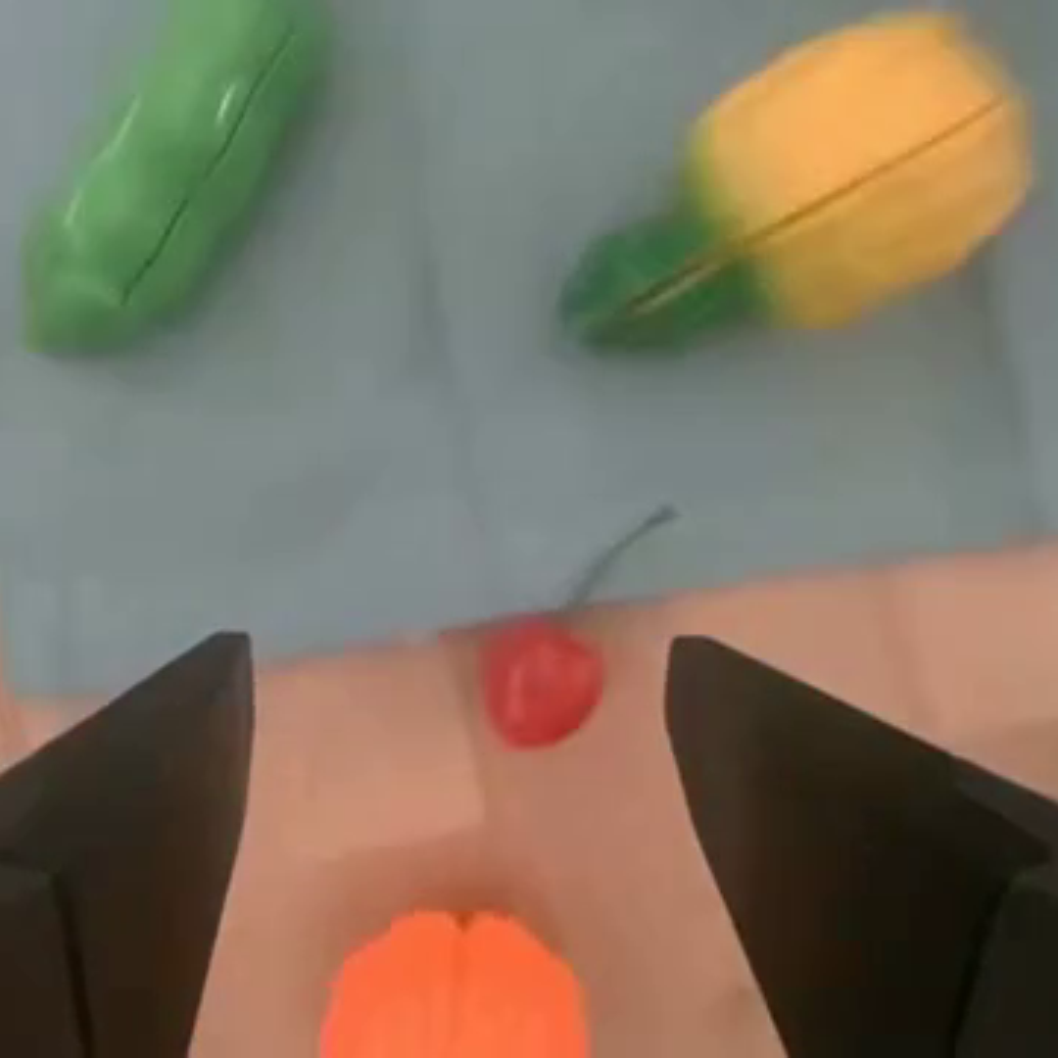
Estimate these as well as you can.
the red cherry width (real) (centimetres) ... 2.4
